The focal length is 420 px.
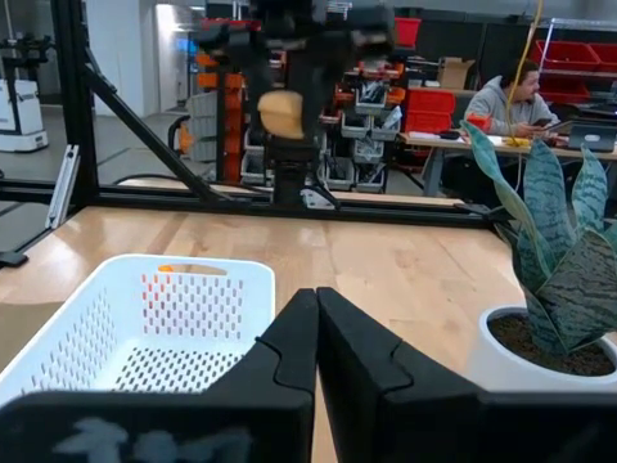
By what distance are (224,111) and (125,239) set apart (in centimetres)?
197.1

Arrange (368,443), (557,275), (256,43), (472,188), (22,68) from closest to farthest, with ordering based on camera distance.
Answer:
(368,443), (557,275), (256,43), (472,188), (22,68)

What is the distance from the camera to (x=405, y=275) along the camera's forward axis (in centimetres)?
55.6

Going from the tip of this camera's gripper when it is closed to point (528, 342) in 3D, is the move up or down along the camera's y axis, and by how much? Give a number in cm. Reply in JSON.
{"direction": "down", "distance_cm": 6.4}

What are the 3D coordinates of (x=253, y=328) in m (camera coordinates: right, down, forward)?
(-0.050, 0.087, 0.370)

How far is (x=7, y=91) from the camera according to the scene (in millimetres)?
3173

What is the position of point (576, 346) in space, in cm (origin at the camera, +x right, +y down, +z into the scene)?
(18.3, 7.9, 30.1)

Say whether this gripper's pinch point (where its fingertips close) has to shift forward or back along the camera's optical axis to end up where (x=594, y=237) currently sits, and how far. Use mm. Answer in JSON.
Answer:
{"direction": "forward", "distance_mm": 121}

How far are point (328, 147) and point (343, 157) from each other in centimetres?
9.7

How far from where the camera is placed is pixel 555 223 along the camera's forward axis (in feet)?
1.089

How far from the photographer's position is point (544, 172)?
0.341m

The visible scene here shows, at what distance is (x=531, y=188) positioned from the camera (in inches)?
13.45

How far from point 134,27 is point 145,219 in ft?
13.724

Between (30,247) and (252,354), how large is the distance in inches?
22.17

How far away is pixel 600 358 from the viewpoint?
0.307 m

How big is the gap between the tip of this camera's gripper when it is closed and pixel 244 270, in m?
0.252

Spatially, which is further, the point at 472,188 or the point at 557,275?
the point at 472,188

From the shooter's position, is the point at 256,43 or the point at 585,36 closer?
the point at 256,43

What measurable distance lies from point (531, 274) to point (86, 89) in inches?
24.80

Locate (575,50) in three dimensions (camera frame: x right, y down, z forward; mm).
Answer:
(2181, -1487, 3613)

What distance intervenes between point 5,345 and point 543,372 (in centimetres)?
41.2

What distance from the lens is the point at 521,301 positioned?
20.66 inches

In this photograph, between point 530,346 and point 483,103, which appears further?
point 483,103

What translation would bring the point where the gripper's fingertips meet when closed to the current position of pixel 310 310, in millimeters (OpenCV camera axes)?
(-1, -2, -21)

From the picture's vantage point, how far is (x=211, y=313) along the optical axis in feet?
1.201

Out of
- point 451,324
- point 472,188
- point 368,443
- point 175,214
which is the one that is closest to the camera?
point 368,443

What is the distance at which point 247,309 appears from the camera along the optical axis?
365 mm
